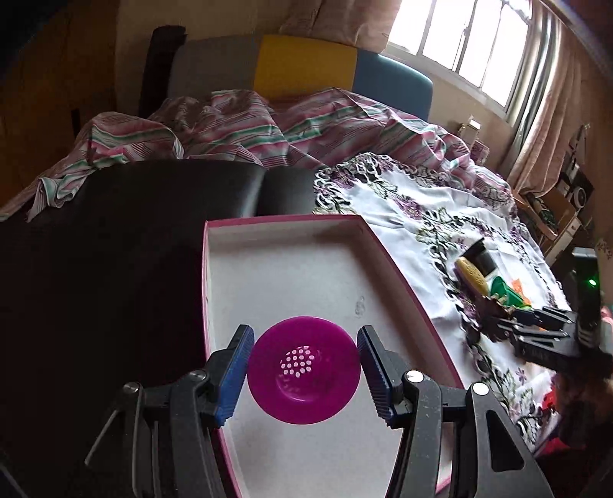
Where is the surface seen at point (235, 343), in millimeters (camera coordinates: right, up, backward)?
(-30, -33, -96)

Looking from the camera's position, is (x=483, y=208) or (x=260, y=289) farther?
(x=483, y=208)

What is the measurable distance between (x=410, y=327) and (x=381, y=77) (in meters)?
0.96

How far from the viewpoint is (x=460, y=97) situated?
87.1 centimetres

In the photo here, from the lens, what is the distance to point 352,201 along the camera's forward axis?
0.37 metres

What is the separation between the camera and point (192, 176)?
358mm

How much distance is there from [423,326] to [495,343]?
16.3 centimetres

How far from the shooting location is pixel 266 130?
524mm

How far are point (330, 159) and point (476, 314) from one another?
49.9cm

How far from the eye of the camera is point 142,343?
16.7cm

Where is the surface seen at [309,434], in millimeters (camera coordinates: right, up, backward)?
(4, -122, -142)

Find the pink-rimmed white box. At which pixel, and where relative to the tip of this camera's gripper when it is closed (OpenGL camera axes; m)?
(287, 274), offset (-0.017, 0.028, -0.110)

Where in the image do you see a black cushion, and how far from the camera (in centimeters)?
(115, 230), 24.7 centimeters

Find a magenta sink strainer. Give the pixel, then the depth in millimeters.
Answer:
[303, 369], 104 millimeters

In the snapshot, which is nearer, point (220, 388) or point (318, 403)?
point (220, 388)

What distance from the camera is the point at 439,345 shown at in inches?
7.02

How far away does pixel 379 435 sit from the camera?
0.14 metres

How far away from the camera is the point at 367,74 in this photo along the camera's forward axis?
663 mm

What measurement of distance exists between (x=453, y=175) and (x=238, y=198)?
0.56 m

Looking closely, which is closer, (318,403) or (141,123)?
(318,403)
